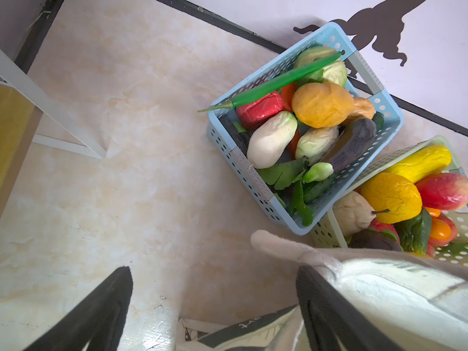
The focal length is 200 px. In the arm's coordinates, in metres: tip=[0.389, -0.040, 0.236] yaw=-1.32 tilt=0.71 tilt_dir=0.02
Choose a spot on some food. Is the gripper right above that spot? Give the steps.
Food: at (389, 192)
Where the gripper would land: (182, 234)
Error right in the image ≈ 0.294 m
Error up in the image ≈ 0.057 m
Image right, in the arm's axes = (cos(yaw), sin(yaw)) = (cos(-1.32), sin(-1.32)) = (0.248, -0.969)
Image up, in the arm's axes = (-sin(yaw), cos(yaw)) = (0.969, 0.248)
Move = error right * image right + error up * image up = 0.294 * (0.248, -0.969) + 0.057 * (0.969, 0.248) = (0.128, -0.271) m
Goal = tip + move = (0.389, -0.040) + (0.128, -0.271) = (0.517, -0.311) m
Distance to move = sqrt(0.128^2 + (-0.271)^2) = 0.300 m
Lined up (within 0.02 m)? 0.300 >= 0.02, so no
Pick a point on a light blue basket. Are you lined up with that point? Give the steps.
Light blue basket: at (329, 35)
Where the gripper would land: (182, 234)
Error right in the image ≈ 0.247 m
Error up in the image ≈ 0.318 m
Image right, in the arm's axes = (cos(yaw), sin(yaw)) = (cos(-1.32), sin(-1.32)) = (0.248, -0.969)
Image up, in the arm's axes = (-sin(yaw), cos(yaw)) = (0.969, 0.248)
Move = error right * image right + error up * image up = 0.247 * (0.248, -0.969) + 0.318 * (0.969, 0.248) = (0.369, -0.160) m
Goal = tip + move = (0.389, -0.040) + (0.369, -0.160) = (0.758, -0.200) m
Distance to move = sqrt(0.369^2 + (-0.160)^2) = 0.402 m
Lined up (within 0.02 m)? 0.402 >= 0.02, so no
